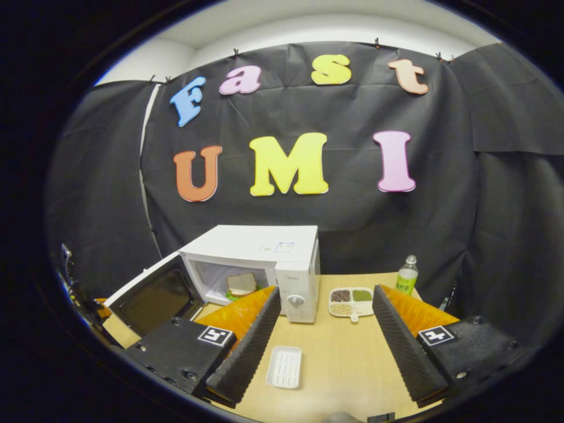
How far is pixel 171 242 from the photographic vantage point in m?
1.091

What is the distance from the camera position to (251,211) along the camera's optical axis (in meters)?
0.906

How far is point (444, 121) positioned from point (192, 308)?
4.367ft

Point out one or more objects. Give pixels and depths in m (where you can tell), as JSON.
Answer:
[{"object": "wooden bench", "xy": [348, 358], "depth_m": 0.315}, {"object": "white microwave oven", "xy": [271, 259], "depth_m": 0.463}, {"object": "green bottle", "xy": [407, 276], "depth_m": 0.419}, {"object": "food", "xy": [241, 284], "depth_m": 0.609}, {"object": "empty white tray", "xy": [285, 367]}]

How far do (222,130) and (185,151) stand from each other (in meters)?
0.266

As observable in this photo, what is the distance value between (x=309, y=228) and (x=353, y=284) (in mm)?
303

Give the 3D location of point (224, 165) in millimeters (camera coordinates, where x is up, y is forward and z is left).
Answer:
(255, 885, 295)

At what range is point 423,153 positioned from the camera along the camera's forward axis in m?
0.606

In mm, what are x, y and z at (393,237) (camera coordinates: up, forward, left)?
(-135, 739, -498)

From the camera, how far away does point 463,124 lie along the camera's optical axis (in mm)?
474

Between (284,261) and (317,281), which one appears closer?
(284,261)

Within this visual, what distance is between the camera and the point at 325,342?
39.1 cm

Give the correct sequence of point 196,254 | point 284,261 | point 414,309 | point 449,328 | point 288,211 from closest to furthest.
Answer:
point 449,328
point 414,309
point 284,261
point 196,254
point 288,211

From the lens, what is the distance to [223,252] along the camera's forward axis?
20.62 inches

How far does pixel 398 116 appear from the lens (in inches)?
24.29

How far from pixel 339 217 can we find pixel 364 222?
117mm

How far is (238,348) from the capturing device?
2.56 inches

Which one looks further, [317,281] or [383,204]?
[383,204]
